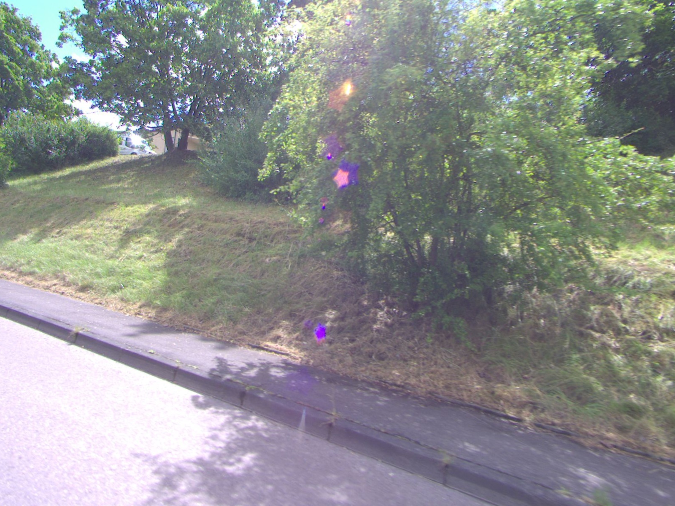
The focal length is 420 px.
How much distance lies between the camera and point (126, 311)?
24.7 feet

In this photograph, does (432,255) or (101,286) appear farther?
(101,286)

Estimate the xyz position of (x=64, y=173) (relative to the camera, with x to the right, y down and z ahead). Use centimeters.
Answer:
(-1579, -443, 2336)

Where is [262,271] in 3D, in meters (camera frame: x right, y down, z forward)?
(-1.51, 0.35, 8.24)

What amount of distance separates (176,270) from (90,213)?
6423mm

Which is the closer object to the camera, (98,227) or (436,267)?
(436,267)

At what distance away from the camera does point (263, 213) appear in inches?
447

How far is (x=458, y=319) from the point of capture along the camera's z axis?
19.4 ft

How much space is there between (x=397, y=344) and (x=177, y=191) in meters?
12.1

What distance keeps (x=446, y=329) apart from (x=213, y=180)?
1219 cm

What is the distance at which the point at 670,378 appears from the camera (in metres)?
4.89

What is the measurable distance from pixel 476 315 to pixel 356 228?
2.17 metres

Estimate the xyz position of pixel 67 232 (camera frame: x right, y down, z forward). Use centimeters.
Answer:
(-793, -57, 1182)

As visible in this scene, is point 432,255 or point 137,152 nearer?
point 432,255

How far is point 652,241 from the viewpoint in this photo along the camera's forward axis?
25.4ft

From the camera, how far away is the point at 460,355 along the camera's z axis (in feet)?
18.3

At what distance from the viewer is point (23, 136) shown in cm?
2361

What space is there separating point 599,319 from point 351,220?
142 inches

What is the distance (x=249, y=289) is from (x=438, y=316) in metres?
3.46

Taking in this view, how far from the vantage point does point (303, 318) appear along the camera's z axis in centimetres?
679

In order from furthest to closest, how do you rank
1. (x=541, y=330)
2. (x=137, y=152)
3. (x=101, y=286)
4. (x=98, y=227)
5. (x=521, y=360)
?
(x=137, y=152) > (x=98, y=227) > (x=101, y=286) > (x=541, y=330) > (x=521, y=360)

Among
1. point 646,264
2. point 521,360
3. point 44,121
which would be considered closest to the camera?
point 521,360

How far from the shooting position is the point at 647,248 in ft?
24.0
